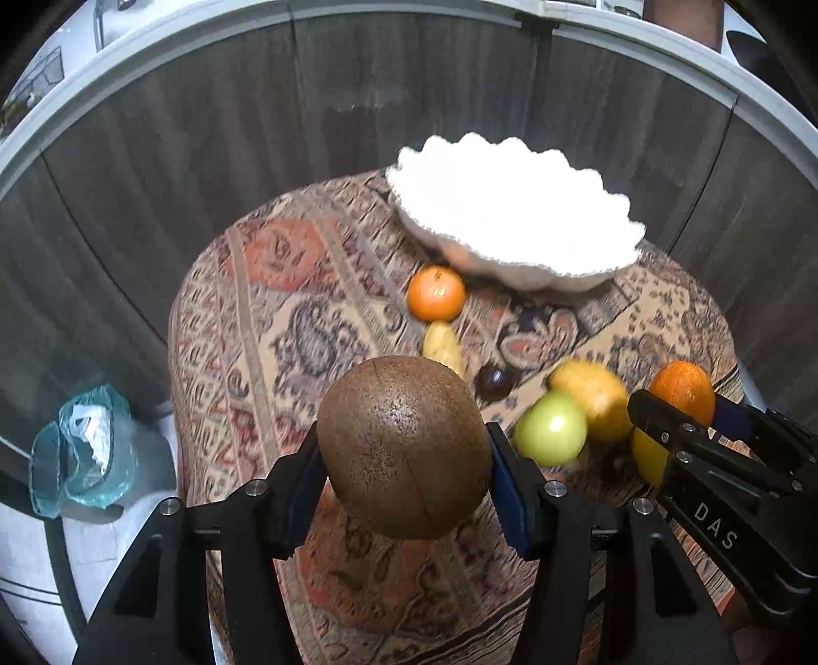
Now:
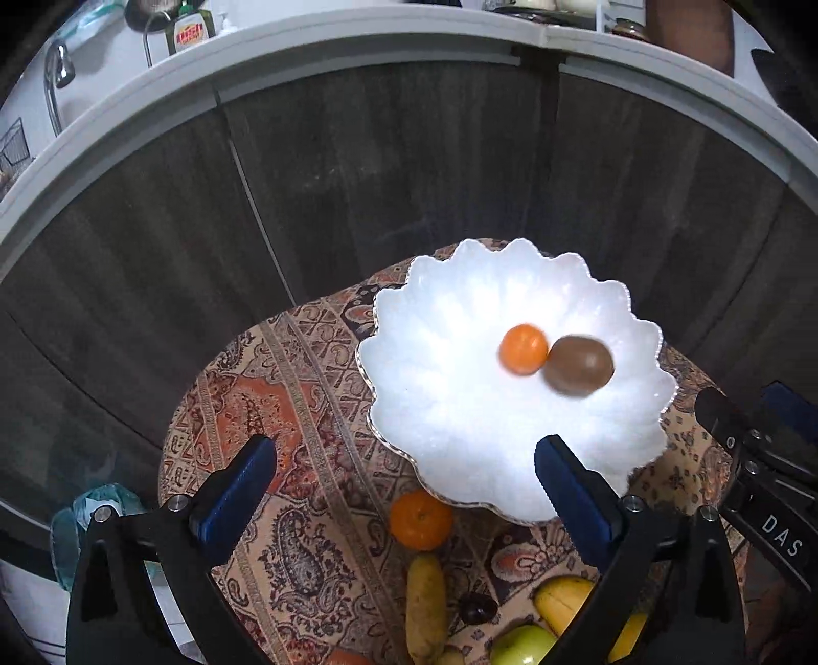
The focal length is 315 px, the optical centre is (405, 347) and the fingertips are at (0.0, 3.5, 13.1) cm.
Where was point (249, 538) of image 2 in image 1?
[263, 329]
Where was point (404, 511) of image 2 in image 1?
[423, 278]
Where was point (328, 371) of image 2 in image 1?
[353, 213]
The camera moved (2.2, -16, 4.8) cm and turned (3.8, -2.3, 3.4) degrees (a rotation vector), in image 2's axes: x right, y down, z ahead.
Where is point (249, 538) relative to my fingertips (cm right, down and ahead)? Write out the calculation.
Match in image 1: (263, 329)
Lens distortion: too large to triangulate
Depth ≈ 21.4 cm
Right of the camera ≈ -13.7 cm
Down from the camera ≈ 16.8 cm
Offset = (right, down, depth) - fingertips = (-13.7, 16.8, 21.4) - (0.0, 3.5, 13.1) = (-13.7, 13.3, 8.3) cm
Between the fingers? no
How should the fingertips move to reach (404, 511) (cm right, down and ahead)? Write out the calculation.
Match in image 1: (423, 278)
Lens distortion: too large to triangulate
Depth ≈ 20.4 cm
Right of the camera ≈ 0.0 cm
Down from the camera ≈ 11.8 cm
Offset = (right, down, depth) - fingertips = (0.0, 11.8, 20.4) - (0.0, 3.5, 13.1) = (0.0, 8.3, 7.3) cm
Between the fingers? no
